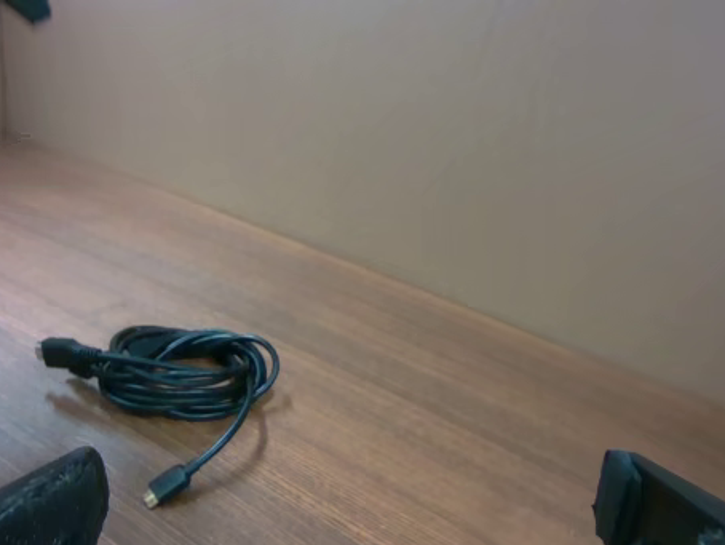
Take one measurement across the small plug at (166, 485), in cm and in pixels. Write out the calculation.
Actual size ≈ 2.7 cm
Opposite edges: (144, 500), (185, 473)
Size in the image = √((185 − 144)² + (500 − 473)²) = 49 px
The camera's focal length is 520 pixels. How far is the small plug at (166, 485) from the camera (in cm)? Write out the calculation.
Depth = focal length × actual size / size in the image = 520 × 2.7 / 49 = 28.7 cm
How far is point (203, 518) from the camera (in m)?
0.300
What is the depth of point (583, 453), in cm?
43.1
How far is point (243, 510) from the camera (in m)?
0.311
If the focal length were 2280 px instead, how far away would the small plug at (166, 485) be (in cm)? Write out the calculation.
Depth = focal length × actual size / size in the image = 2280 × 2.7 / 49 = 125.6 cm
